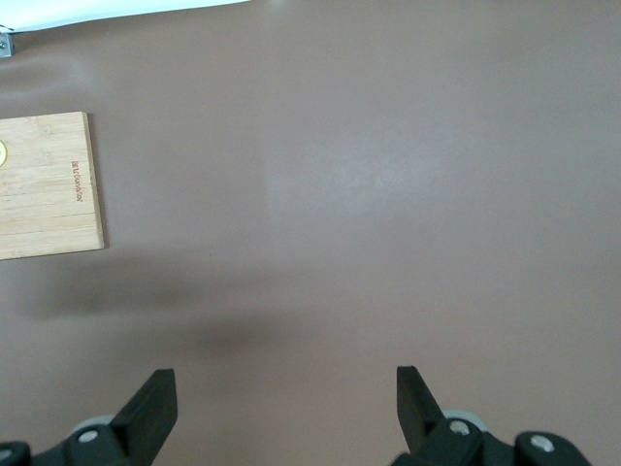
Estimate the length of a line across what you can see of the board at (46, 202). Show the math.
True size ~ 23.7 cm
Opposite edges: (37, 115), (52, 253)
Size in the image = sqrt((52 - 37)**2 + (253 - 115)**2) = 139 px
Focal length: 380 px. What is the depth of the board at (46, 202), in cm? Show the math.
Distance = focal length * true size / size in the image = 380 * 23.7 / 139 = 64.8 cm
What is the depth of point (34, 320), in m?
0.667
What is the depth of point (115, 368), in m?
0.673
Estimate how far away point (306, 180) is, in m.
0.658
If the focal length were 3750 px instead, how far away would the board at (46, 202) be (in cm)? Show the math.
Distance = focal length * true size / size in the image = 3750 * 23.7 / 139 = 639.4 cm
